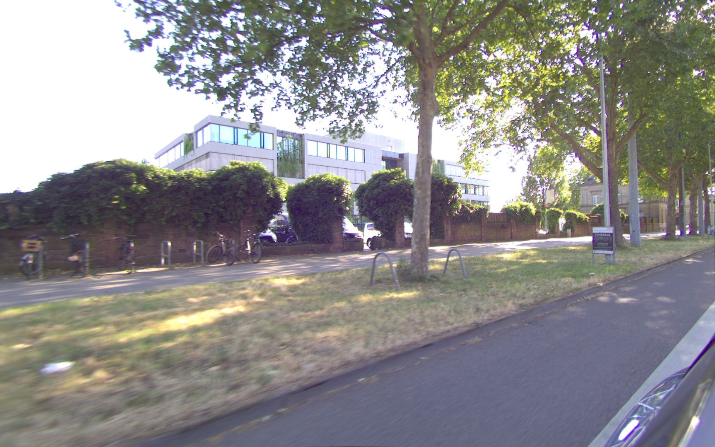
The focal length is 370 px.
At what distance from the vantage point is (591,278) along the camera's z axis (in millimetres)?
8696

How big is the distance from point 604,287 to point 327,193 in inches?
483

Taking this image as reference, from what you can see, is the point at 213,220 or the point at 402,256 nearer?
the point at 402,256

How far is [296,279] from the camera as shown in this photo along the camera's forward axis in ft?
29.2

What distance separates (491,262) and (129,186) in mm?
12186

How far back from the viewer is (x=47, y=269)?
10993 mm

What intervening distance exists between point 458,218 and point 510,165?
565 centimetres

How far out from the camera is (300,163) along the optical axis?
58387 millimetres

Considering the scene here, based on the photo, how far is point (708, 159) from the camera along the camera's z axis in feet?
117

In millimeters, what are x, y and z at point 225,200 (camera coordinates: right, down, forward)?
(-4975, -684, 14508)

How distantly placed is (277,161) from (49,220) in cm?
4461

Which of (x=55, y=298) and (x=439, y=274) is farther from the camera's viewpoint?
(x=439, y=274)

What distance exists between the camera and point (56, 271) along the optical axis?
10.7 meters

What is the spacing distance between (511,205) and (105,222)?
2828 centimetres

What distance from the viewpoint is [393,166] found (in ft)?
71.9

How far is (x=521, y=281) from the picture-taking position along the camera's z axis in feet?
27.8

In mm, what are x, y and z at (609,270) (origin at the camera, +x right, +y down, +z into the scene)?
(6852, 1310, 9847)

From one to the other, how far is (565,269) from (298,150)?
2003 inches

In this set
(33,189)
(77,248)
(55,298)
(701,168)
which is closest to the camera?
(55,298)

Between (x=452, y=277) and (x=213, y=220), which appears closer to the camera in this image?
(x=452, y=277)

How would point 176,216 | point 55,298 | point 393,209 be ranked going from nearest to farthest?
point 55,298, point 176,216, point 393,209

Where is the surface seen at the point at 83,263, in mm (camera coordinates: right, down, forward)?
(-7361, 1158, 10106)

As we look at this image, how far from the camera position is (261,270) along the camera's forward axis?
36.1 ft
